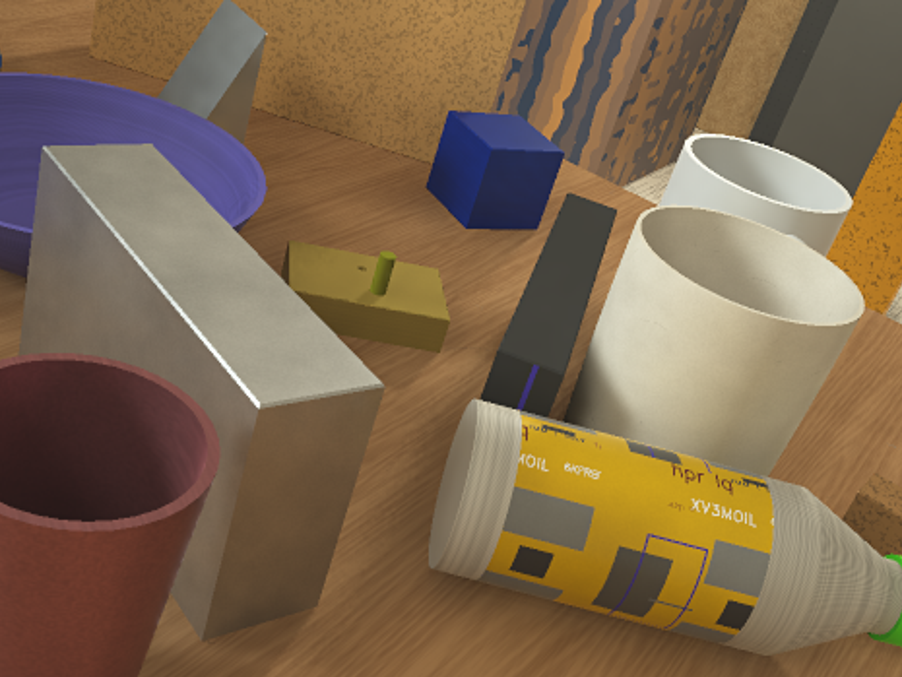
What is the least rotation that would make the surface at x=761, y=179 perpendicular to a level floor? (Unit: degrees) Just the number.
0

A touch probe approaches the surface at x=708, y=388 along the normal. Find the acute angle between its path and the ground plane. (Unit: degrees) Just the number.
2

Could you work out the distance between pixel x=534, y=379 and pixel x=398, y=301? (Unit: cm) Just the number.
11

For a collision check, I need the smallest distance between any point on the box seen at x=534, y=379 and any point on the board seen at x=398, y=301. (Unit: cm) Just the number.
3

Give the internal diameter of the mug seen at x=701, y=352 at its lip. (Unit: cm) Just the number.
8

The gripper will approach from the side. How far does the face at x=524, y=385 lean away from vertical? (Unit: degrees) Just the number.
0

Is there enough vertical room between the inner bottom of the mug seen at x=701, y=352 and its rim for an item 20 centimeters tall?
No

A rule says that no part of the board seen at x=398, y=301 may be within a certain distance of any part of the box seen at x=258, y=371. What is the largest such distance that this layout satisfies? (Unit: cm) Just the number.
8

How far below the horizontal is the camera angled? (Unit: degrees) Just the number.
29

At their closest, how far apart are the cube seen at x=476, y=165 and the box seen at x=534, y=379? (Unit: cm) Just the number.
7

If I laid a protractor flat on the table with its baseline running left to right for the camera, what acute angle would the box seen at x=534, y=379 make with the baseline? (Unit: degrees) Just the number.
76

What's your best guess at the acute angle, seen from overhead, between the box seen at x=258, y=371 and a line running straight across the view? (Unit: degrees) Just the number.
52

